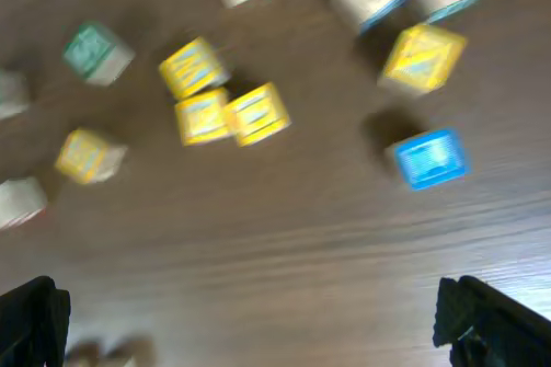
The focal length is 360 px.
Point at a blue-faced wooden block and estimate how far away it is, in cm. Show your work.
Position in the image: (429, 156)
Edge pixels: (422, 134), (439, 183)
Apparent span = √((439 − 422)² + (183 − 134)²) = 52 px
True span ≈ 3.3 cm
Depth = focal length × true span / apparent span = 360 × 3.3 / 52 = 22.8 cm
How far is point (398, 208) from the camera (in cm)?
25.4
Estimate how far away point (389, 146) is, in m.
0.251
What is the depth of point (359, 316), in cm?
26.5
